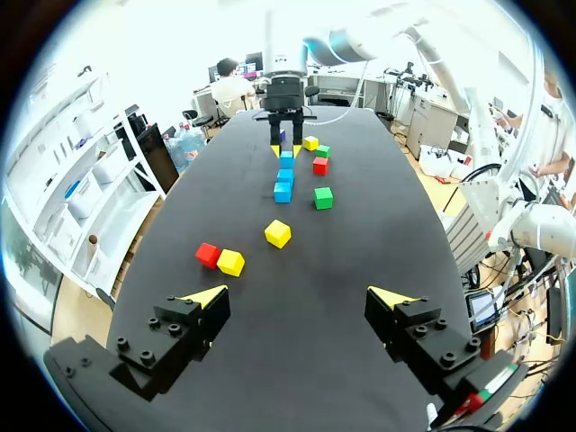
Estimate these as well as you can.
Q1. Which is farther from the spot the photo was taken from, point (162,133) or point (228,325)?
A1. point (162,133)

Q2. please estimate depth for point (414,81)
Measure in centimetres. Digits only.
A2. 144.9

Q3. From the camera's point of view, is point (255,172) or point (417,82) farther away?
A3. point (417,82)

